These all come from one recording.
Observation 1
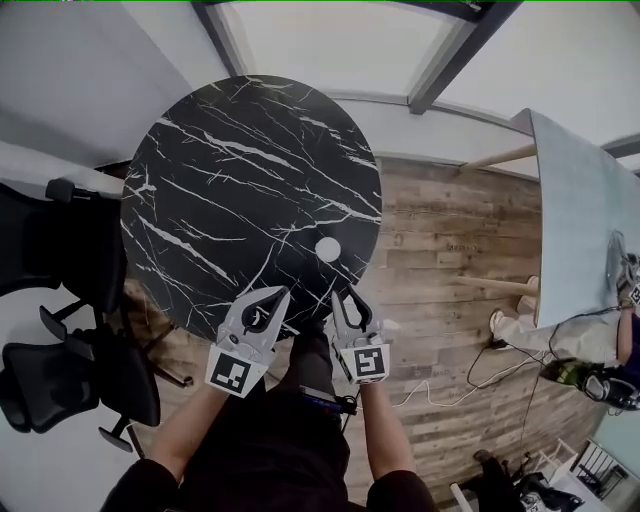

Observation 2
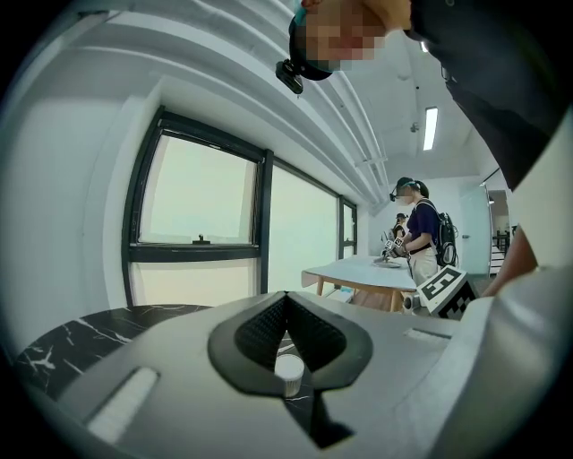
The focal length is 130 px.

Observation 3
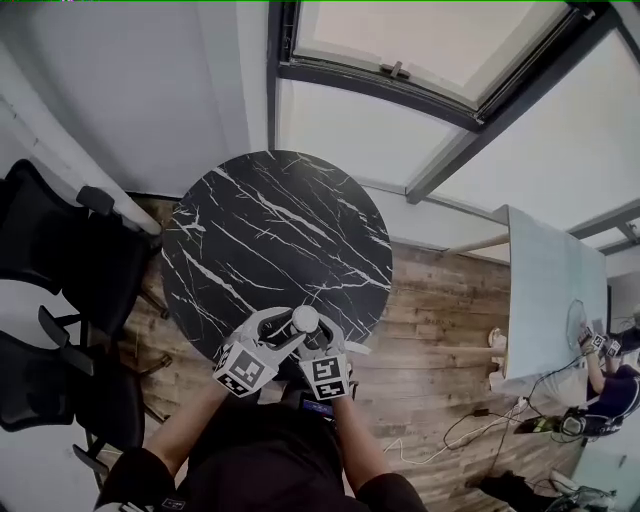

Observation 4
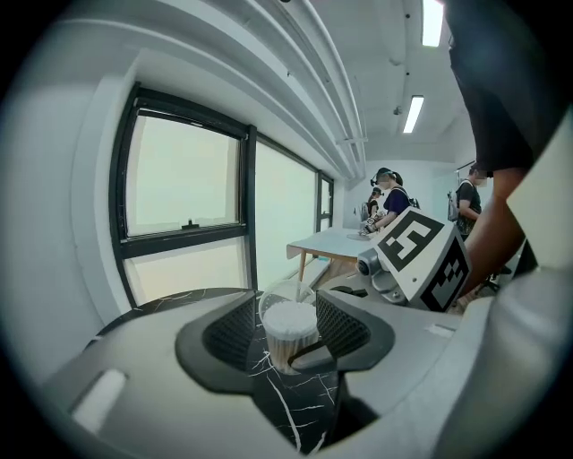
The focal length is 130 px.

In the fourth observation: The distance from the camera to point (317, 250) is 111.2 cm.
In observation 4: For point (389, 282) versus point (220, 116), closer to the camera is point (389, 282).
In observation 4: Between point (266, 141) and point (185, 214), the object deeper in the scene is point (266, 141).
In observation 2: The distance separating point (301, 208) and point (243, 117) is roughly 112.3 cm.
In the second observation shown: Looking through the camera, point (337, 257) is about 239.1 cm away.
